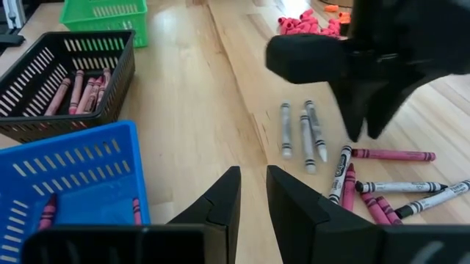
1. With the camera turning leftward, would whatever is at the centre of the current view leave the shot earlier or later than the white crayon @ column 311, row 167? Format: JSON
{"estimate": "later"}
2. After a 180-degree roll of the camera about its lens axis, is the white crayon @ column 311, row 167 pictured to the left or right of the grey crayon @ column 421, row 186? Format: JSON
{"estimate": "right"}
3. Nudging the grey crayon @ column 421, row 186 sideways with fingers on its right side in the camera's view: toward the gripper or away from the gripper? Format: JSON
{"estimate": "toward the gripper"}
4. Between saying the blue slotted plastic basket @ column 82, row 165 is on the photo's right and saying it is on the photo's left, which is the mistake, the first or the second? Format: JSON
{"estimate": "the first"}
